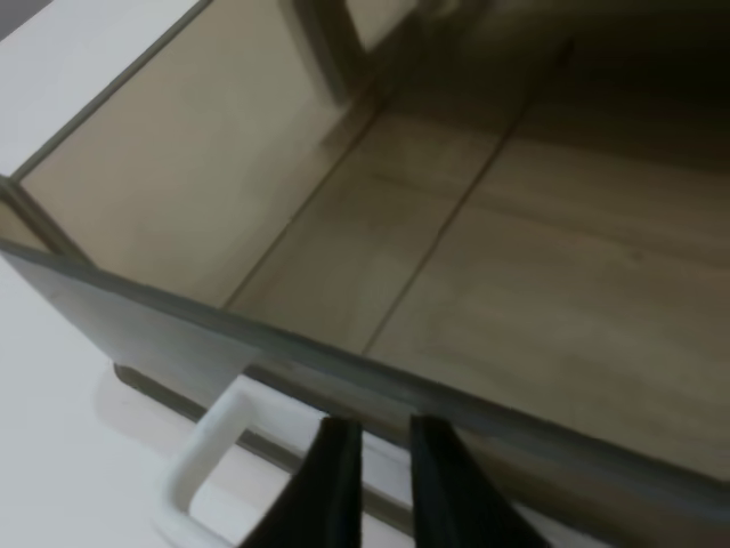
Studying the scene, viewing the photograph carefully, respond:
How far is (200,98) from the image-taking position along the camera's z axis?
26.1 centimetres

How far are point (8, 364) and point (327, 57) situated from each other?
0.610 ft

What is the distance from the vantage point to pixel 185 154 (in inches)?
10.35

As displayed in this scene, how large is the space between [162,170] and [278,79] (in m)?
0.065

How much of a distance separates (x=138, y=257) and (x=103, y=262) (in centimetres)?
1.4

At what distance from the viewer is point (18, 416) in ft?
0.885

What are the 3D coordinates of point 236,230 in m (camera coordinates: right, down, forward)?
(-0.055, -0.019, 0.289)

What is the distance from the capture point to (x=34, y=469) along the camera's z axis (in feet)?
0.824

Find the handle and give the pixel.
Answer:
(207,456)

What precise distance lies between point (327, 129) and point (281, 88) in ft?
0.103

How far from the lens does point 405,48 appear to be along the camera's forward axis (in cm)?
33.0

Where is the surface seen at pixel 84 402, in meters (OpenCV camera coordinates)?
(-0.106, 0.048, 0.263)

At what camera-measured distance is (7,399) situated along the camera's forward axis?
0.277 metres

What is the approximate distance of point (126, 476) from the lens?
0.236 m

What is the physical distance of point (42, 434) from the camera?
26.0cm
